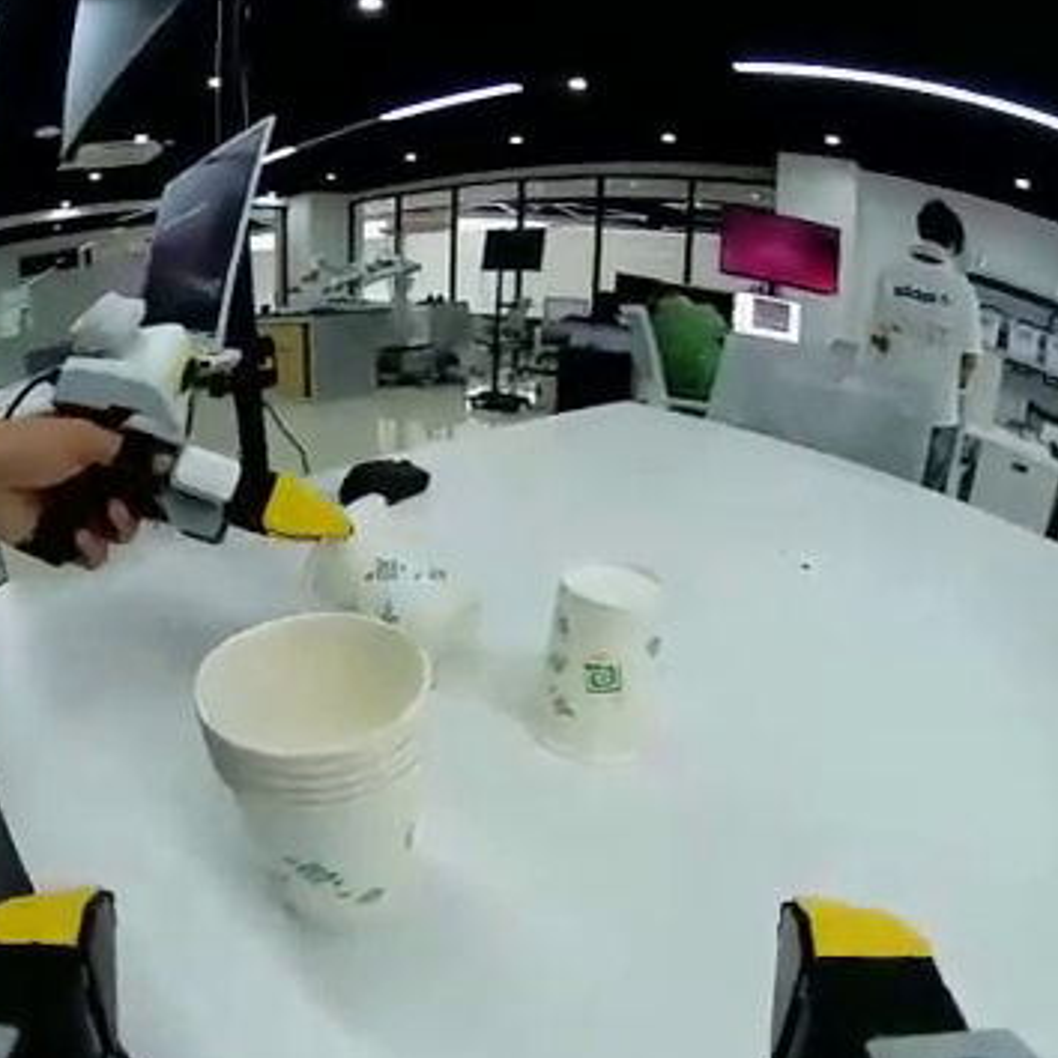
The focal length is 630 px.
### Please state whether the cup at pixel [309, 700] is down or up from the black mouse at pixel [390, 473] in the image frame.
down

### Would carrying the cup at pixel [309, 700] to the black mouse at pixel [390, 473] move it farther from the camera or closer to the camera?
farther

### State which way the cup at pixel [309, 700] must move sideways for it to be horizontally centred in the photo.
right

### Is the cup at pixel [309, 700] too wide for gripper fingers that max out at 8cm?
No

